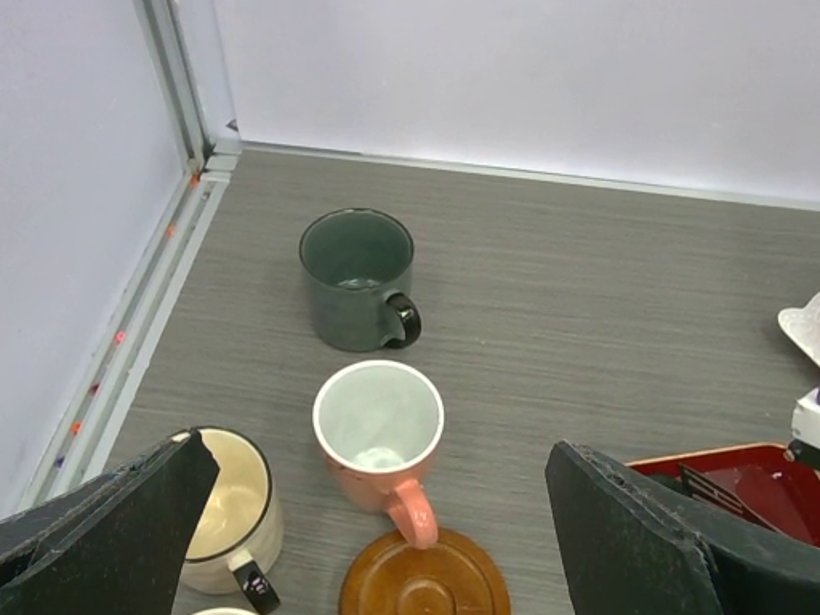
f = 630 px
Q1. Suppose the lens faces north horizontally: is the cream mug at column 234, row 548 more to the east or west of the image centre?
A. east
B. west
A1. B. west

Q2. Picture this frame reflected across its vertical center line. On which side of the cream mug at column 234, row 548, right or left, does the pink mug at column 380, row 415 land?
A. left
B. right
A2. A. left

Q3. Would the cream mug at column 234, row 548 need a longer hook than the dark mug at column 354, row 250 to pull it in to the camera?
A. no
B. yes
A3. A. no

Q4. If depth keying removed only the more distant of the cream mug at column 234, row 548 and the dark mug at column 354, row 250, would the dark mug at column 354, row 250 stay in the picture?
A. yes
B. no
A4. B. no

